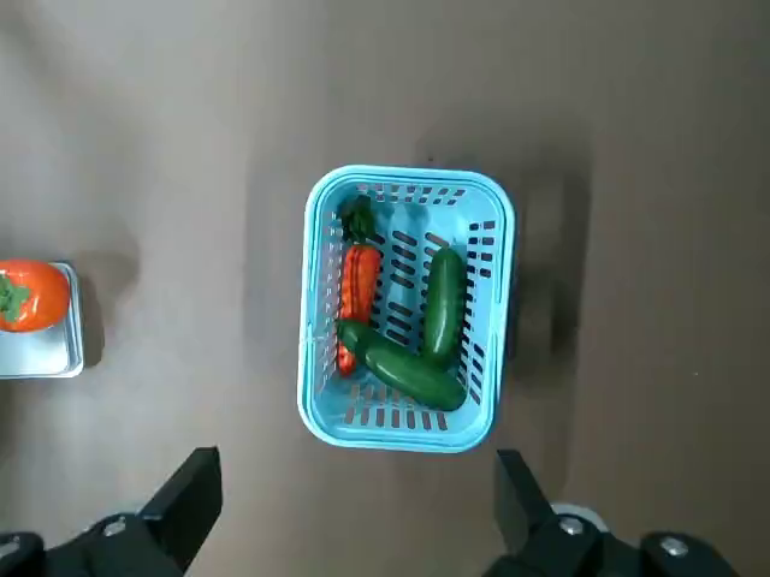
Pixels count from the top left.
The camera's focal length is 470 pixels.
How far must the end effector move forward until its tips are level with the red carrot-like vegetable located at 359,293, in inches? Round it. Around 16 in.
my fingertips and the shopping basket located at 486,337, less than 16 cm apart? No.
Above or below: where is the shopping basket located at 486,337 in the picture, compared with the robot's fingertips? Above.
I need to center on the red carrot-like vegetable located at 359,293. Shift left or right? Left.
